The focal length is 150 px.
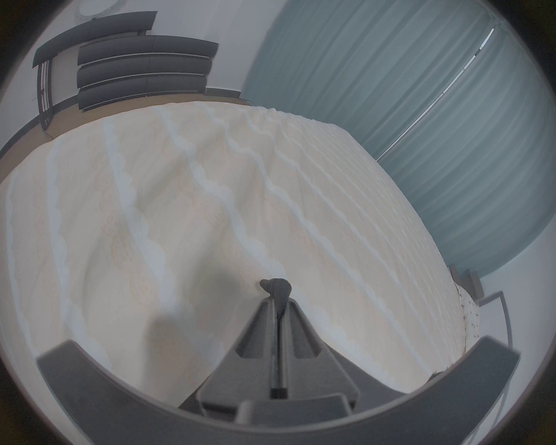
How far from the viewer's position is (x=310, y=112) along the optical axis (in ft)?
3.912

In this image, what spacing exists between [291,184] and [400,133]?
50.33 inches

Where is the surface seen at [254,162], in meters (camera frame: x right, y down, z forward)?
(-0.029, -0.078, 0.187)

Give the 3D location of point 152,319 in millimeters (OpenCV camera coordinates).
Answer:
(-75, 58, 64)

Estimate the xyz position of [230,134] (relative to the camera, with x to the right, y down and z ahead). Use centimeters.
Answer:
(-6.8, -12.8, 19.5)

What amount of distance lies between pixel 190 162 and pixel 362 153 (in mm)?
798

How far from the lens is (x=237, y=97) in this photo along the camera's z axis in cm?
149.0

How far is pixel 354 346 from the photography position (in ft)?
0.374

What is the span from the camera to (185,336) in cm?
6.9

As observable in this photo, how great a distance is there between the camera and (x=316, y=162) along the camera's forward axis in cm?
28.5

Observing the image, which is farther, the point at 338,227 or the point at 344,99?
the point at 344,99

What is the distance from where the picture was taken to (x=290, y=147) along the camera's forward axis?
0.873ft

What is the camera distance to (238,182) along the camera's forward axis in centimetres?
15.4

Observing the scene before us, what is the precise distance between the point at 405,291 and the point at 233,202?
0.325m

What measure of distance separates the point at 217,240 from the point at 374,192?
445 millimetres

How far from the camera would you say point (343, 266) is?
0.542ft

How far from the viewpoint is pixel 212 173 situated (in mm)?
143

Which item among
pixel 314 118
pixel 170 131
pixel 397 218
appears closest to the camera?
pixel 170 131

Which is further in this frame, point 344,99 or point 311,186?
point 344,99

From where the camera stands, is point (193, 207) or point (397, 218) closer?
point (193, 207)

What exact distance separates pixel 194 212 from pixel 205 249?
33mm

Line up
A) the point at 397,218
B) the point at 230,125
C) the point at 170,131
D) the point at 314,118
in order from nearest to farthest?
the point at 170,131
the point at 230,125
the point at 397,218
the point at 314,118
